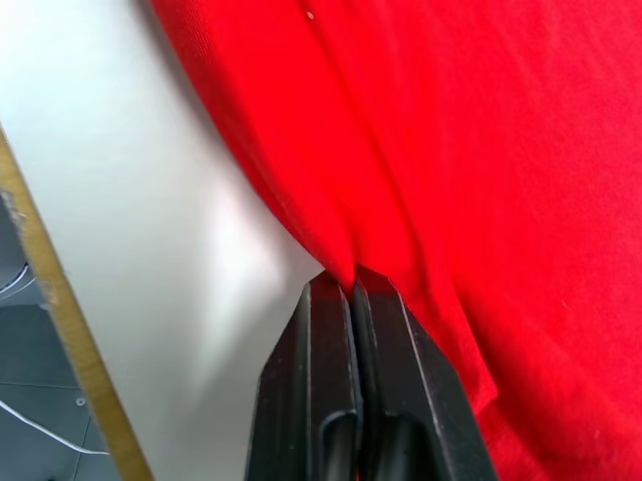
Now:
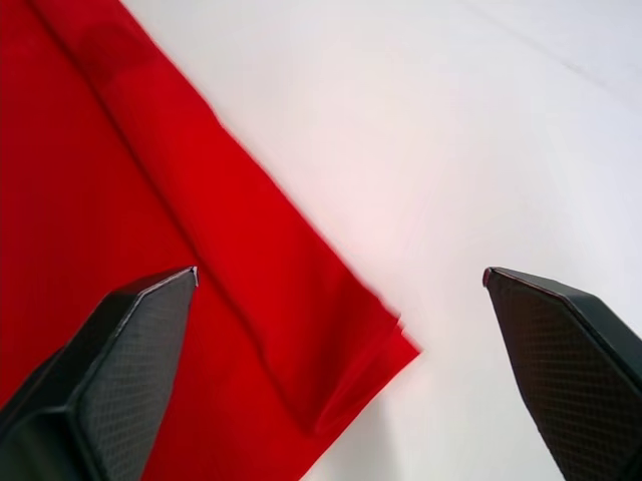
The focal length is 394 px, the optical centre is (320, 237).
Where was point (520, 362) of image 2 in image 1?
on the gripper
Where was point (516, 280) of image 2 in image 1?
on the gripper
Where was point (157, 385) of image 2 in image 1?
on the gripper
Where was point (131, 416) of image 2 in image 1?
on the gripper
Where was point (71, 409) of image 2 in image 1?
on the gripper
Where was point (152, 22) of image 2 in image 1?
out of view
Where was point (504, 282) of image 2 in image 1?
on the gripper
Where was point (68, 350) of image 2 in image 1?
on the gripper
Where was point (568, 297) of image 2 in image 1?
on the gripper
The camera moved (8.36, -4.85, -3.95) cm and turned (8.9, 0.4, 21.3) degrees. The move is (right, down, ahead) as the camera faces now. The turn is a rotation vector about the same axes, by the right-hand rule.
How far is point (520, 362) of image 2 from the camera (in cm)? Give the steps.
Same point in image 1: it moves with the camera, so can't triangulate
Estimated depth ≈ 8.5 cm
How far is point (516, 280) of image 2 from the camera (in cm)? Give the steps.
Same point in image 1: it moves with the camera, so can't triangulate
Estimated depth ≈ 8.7 cm
